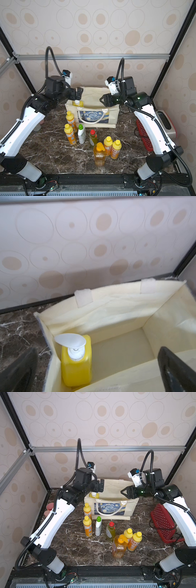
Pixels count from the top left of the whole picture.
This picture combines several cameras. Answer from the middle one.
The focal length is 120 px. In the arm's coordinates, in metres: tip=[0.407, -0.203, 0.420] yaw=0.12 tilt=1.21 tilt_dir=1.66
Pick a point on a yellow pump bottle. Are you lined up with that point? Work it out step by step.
Yellow pump bottle: pixel (75, 362)
Spot straight below the gripper: (87, 385)
Offset right in the image ≈ -0.027 m
Offset up in the image ≈ 0.032 m
Image right, in the arm's axes = (cos(yaw), sin(yaw)) = (cos(0.12), sin(0.12)) = (0.993, 0.120)
Image up, in the arm's axes = (-sin(yaw), cos(yaw)) = (-0.120, 0.993)
Move = offset right × image right + offset up × image up = -0.027 × (0.993, 0.120) + 0.032 × (-0.120, 0.993) = (-0.031, 0.029) m
New position = tip + move = (0.407, -0.203) + (-0.031, 0.029) = (0.376, -0.174) m
Distance to move = √((-0.031)² + 0.029²) = 0.042 m
Lined up (within 0.02 m)? 0.042 ≥ 0.02, so no
